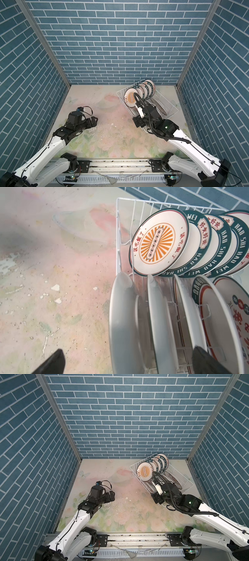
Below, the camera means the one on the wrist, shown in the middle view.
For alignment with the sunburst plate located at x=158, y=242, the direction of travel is right.
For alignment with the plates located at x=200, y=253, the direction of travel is right.
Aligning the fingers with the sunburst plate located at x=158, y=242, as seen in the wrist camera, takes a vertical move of 0.010 metres up.
